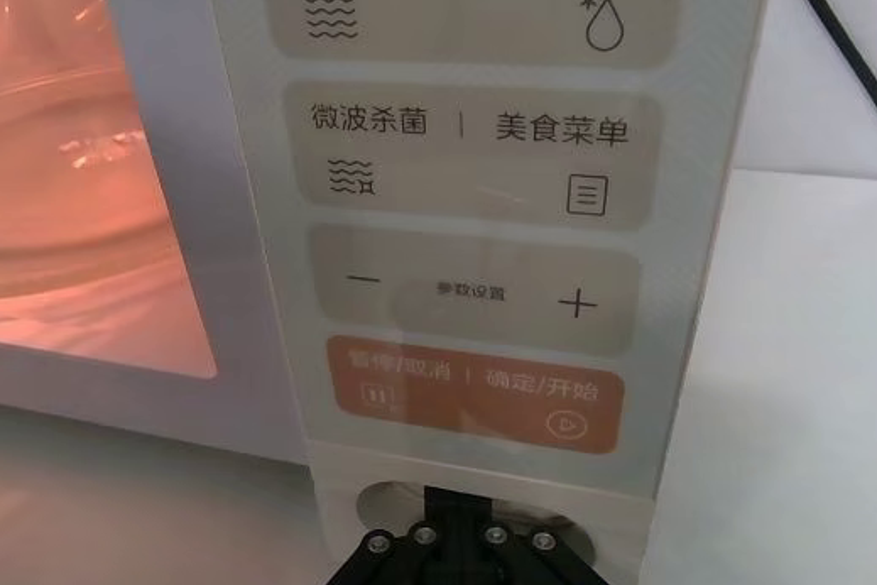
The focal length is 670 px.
Prompt: Estimate the actual length of the orange-pink rectangular key at pixel (x=472, y=398). Roughly is fine.
Response: About 59 mm, I think.

Prompt: Which has the larger distance to the camera, the orange-pink rectangular key at pixel (x=472, y=398) or the wide cream pill-shaped button at pixel (x=389, y=508)?
Response: The farther one is the wide cream pill-shaped button.

